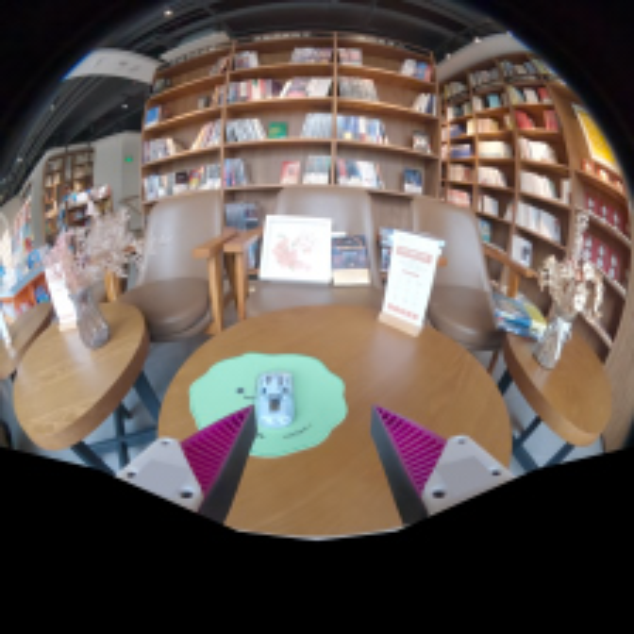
estimated 3D distance, pixel 499,219 to pixel 411,476 = 298 cm
how much farther pixel 499,219 is than pixel 318,174 = 30 cm
Euclidean pixel 230,448–pixel 448,225 = 131 cm
